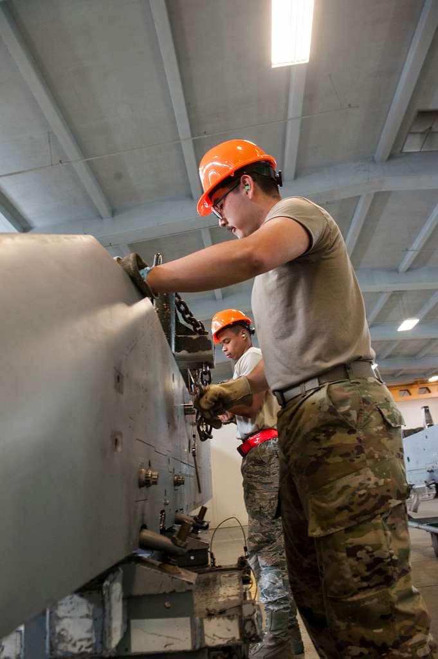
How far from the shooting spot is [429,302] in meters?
9.46

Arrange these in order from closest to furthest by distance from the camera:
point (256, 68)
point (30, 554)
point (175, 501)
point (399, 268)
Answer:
point (30, 554), point (175, 501), point (256, 68), point (399, 268)

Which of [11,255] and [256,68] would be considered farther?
[256,68]

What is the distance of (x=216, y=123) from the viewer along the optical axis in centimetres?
439

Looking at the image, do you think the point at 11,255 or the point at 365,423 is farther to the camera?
the point at 365,423

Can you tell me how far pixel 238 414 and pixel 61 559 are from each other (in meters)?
2.13

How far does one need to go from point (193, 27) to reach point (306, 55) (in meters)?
0.93

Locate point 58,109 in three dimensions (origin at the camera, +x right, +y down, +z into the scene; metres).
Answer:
(-1.43, -1.96, 3.91)

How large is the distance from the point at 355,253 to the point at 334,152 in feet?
8.08

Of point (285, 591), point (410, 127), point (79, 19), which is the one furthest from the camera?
point (410, 127)

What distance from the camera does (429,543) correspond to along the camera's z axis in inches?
189

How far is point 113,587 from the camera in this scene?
103 cm

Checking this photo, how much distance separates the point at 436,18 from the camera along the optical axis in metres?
3.60

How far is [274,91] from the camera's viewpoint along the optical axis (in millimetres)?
4137

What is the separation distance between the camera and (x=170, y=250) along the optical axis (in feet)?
20.9

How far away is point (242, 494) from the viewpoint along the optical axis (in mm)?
8367

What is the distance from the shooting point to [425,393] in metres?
15.5

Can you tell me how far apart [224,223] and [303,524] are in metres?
1.14

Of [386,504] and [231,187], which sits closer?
[386,504]

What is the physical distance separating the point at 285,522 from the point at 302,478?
32cm

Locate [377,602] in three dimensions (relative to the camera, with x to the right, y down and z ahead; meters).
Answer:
(0.38, 0.65, 1.04)

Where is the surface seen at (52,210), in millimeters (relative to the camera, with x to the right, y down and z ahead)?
(-1950, -1396, 5125)

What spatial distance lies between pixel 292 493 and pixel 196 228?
14.3 ft
